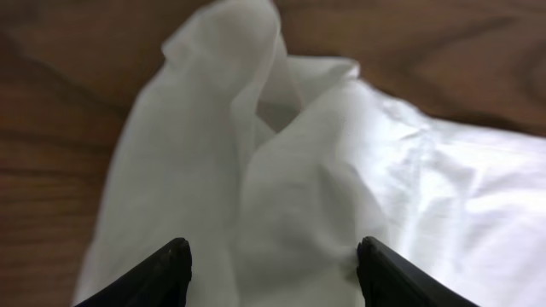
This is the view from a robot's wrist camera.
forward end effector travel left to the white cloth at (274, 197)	0.04m.
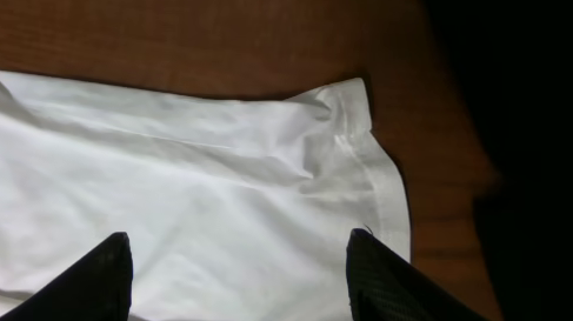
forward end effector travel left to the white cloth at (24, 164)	0.19m.
